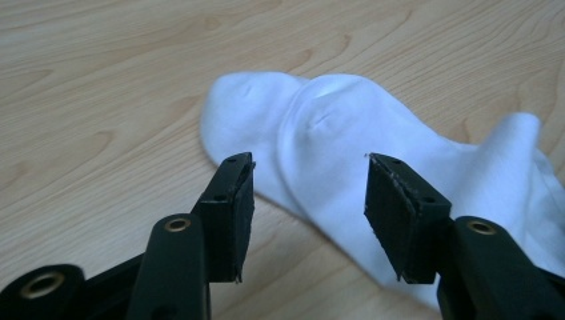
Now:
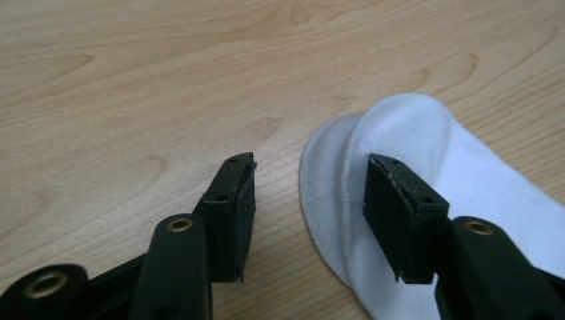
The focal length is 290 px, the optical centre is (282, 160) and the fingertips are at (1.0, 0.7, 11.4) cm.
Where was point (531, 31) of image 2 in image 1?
[391, 15]
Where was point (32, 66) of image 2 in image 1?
[5, 81]
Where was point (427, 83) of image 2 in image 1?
[310, 59]
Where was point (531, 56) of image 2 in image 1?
[391, 32]
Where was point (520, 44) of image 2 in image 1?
[383, 24]
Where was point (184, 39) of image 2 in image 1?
[123, 50]
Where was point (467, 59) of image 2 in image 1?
[341, 39]
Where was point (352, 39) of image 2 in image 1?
[253, 35]
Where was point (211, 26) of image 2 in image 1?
[143, 38]
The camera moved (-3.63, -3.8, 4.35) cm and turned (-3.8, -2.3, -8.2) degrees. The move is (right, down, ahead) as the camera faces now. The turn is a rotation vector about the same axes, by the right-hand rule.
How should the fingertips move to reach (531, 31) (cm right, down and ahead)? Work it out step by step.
Same point in image 1: (391, 15)
Lens distortion: small
With the camera's turn undone = (391, 15) rotated by (3.8, 2.3, 8.2) degrees = (431, 6)
Shift in x = 431 − 531 = -100 px
Pixels from centre = 431 − 282 = 149 px
Depth = (focal length × move right − pixels from centre × move ahead) ÷ shift = (290 × (-3.63) − 149 × 4.35) ÷ (-100) = (-1052.7 − 648.15) ÷ (-100) = -1700.85 ÷ (-100) = 17.0 cm
Right of the camera = (x − centre x) × depth ÷ focal length = (531 − 282) × 17.0 ÷ 290 = 14.6 cm
Down from the camera = (y − centre y) × depth ÷ focal length = (31 − 160) × 17.0 ÷ 290 = -7.6 cm
From the fingertips = (right, down, depth) − fingertips = (14.6, -7.6, 17.0) − (1.0, 0.7, 11.4) = (13.6, -8.3, 5.6) cm
Between the fingers? no
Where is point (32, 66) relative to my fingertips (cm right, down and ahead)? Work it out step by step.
Same point in image 1: (5, 81)
Lens distortion: small
With the camera's turn undone = (5, 81) rotated by (3.8, 2.3, 8.2) degrees = (35, 25)
Shift in y = 25 − 66 = -41 px
Pixels from centre = 25 − 160 = -135 px
Depth = (focal length × move down − pixels from centre × move ahead) ÷ shift = (290 × (-3.8) − (-135) × 4.35) ÷ (-41) = (-1102 − (-587.25)) ÷ (-41) = -514.75 ÷ (-41) = 12.6 cm
Right of the camera = (x − centre x) × depth ÷ focal length = (32 − 282) × 12.6 ÷ 290 = -10.9 cm
Down from the camera = (y − centre y) × depth ÷ focal length = (66 − 160) × 12.6 ÷ 290 = -4.1 cm
From the fingertips = (right, down, depth) − fingertips = (-10.9, -4.1, 12.6) − (1.0, 0.7, 11.4) = (-11.9, -4.8, 1.2) cm
Between the fingers? no
